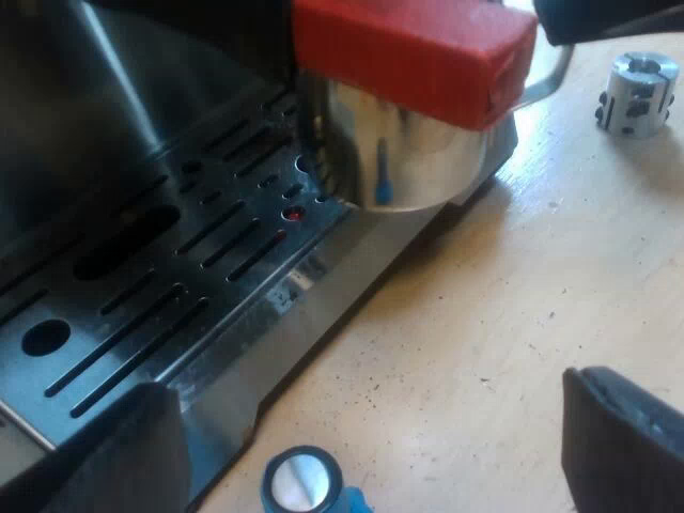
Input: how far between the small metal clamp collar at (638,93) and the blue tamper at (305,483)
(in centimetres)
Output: Around 32cm.
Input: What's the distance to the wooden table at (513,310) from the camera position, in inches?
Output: It's 13in away.
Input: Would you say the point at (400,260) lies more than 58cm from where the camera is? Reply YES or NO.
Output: NO
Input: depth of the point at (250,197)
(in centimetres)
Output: Looks like 31cm.
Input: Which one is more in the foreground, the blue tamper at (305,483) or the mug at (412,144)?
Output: Pretty sure it's the mug.
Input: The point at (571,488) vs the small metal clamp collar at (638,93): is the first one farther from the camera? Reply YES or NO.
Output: NO
